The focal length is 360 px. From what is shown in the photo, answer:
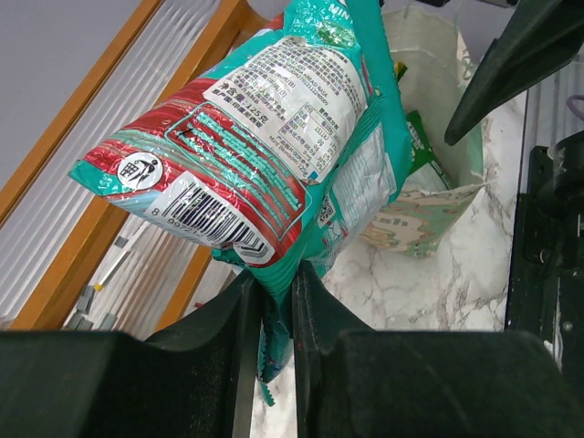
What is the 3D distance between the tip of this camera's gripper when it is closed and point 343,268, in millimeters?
411

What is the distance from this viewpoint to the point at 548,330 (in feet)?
1.613

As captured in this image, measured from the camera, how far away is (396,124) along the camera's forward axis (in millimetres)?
187

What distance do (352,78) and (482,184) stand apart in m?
0.213

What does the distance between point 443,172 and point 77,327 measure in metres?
0.506

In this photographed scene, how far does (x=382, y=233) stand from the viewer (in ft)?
1.465

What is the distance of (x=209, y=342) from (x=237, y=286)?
1.72 inches

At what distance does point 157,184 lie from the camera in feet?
0.320

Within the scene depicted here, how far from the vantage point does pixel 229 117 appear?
0.113m

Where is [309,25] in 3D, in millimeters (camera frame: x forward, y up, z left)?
(147, 82, -6)

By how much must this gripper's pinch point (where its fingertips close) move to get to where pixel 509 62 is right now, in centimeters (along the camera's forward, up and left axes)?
(0.4, 8.8, -10.0)

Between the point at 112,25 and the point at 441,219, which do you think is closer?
the point at 441,219

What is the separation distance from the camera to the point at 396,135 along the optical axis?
0.189m

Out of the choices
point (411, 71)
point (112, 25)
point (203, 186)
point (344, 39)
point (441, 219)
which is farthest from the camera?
point (112, 25)

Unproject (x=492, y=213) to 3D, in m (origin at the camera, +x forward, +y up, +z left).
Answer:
(0.557, 0.016, -0.309)

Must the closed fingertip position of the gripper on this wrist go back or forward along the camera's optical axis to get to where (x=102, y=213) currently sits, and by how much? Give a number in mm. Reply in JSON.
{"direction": "forward", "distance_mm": 140}

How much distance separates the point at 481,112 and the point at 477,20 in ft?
1.964

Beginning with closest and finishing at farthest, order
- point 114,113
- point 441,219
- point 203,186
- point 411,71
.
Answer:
point 203,186
point 114,113
point 441,219
point 411,71

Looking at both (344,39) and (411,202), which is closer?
(344,39)

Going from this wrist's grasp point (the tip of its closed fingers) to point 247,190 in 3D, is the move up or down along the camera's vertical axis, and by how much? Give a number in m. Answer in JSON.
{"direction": "up", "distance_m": 0.028}

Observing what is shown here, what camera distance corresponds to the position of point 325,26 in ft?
0.485

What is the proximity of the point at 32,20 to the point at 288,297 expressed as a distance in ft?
2.076

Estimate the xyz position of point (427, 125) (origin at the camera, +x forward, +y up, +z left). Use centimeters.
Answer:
(51.4, 14.2, -19.1)

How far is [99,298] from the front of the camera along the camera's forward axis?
408mm

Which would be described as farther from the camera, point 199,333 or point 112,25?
point 112,25

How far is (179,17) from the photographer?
372 mm

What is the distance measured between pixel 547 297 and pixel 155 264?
1.872 ft
